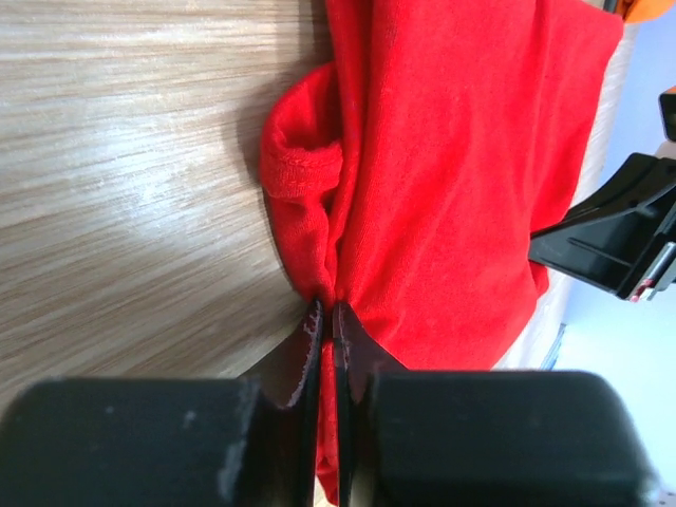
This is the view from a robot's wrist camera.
> Depth reading at the point at (x=447, y=345)? A rough figure will do.
199 mm
> What's the z-distance of the point at (x=399, y=114) from the camera? A rough figure will do.
130 mm
> Which one is less deep in the scene, the point at (x=350, y=216) or the point at (x=539, y=146)?
the point at (x=350, y=216)
> Depth to the point at (x=37, y=307), please. A rough figure will do.
82 mm
> Estimate how far the point at (x=399, y=114) lies from the point at (x=37, y=307) in the physical scene. A rough figure will do.
108 mm
